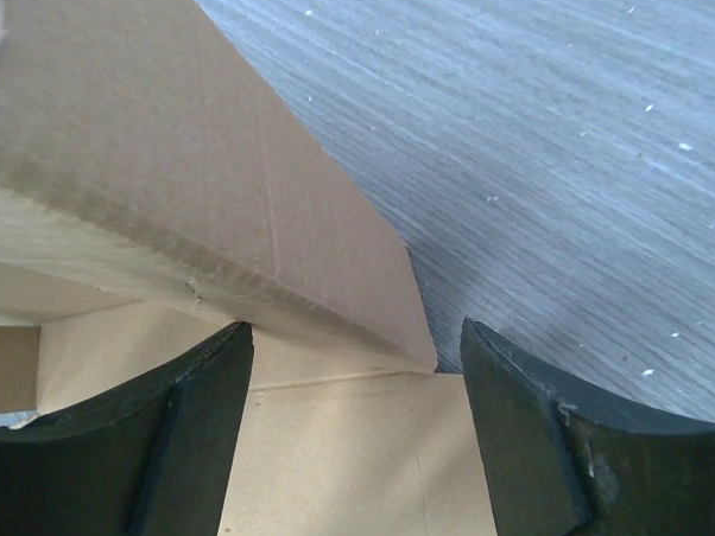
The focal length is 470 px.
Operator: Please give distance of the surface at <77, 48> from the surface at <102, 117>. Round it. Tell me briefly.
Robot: Roughly 0.01 meters in a straight line.
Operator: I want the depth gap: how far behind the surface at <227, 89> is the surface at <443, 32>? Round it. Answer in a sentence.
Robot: The gap is 0.13 meters.
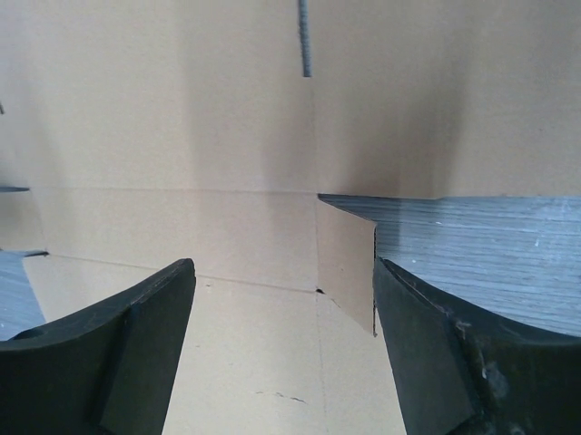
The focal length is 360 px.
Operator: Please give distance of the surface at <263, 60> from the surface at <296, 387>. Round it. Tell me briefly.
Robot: Roughly 0.22 meters in a straight line.
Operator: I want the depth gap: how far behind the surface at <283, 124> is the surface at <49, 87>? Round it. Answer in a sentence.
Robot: The gap is 0.06 meters.
